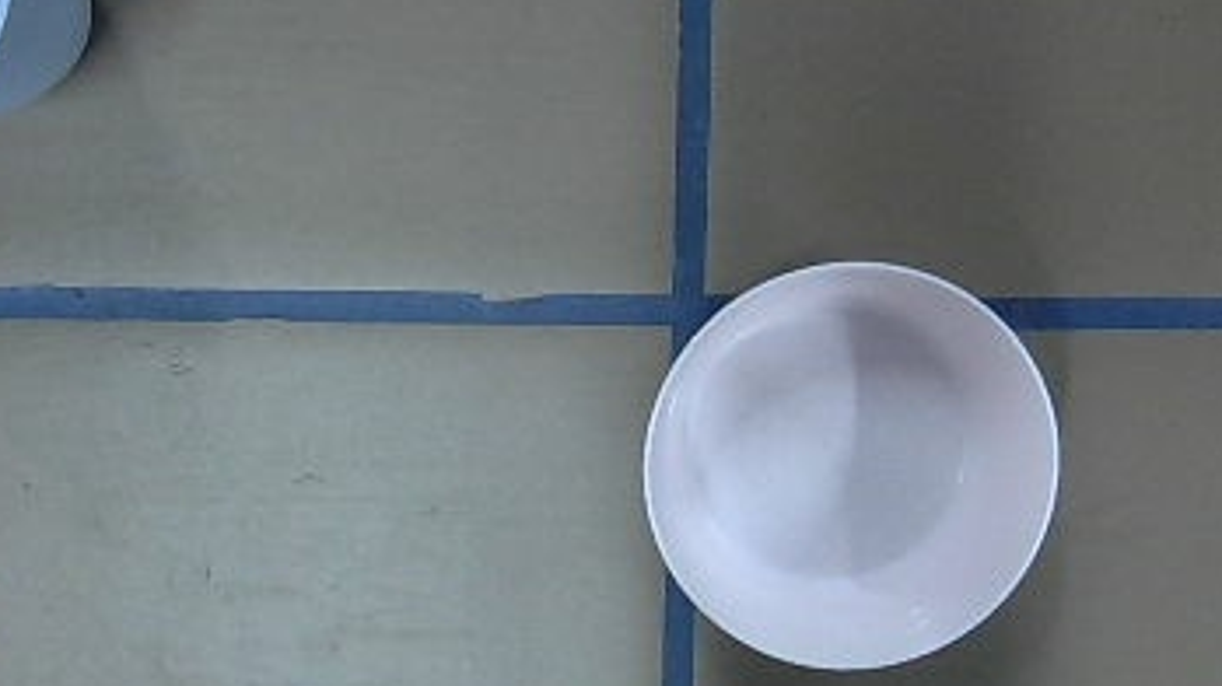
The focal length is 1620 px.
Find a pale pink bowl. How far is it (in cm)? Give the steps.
Pixel: (852, 467)
Opposite edges: (642, 467), (1059, 467)
Apparent size = 1059 - 642 = 417 px
Actual size ≈ 11.9 cm
Depth = focal length * actual size / apparent size = 1620 * 11.9 / 417 = 46.2 cm
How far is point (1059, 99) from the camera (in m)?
0.49
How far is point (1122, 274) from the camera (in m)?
0.50
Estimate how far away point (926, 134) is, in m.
0.49
